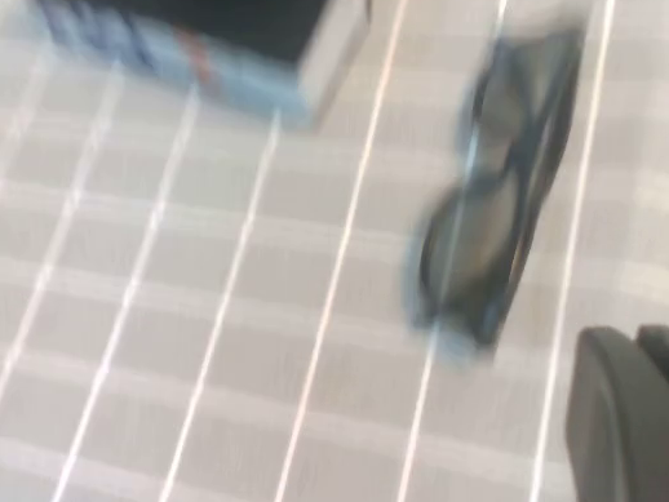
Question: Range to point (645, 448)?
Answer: Maybe 78 millimetres.

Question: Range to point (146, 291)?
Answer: Maybe 372 millimetres.

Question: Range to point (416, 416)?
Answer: Maybe 318 millimetres.

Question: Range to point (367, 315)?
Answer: Maybe 342 millimetres.

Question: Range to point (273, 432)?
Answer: Maybe 330 millimetres.

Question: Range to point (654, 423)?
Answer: Maybe 84 millimetres.

